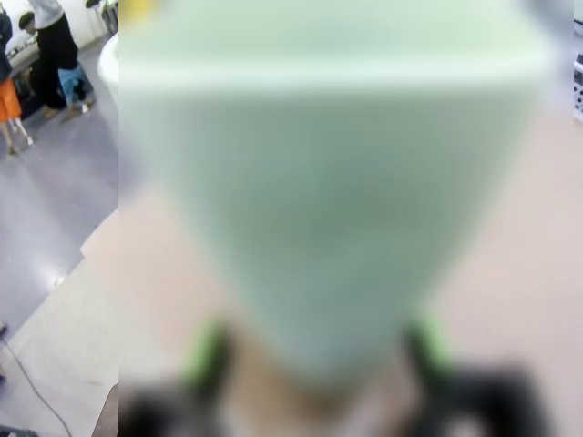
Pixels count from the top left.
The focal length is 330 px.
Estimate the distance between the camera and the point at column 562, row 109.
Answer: 31.1 centimeters
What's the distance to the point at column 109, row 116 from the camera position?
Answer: 221.1 centimeters
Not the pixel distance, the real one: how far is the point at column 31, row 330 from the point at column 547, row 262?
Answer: 171.2 centimeters
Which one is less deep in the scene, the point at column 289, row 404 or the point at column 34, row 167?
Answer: The point at column 289, row 404
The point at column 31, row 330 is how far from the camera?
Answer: 110.9 centimeters
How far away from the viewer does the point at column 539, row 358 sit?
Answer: 14.5 centimeters
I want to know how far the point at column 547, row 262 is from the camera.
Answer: 18.5 centimeters
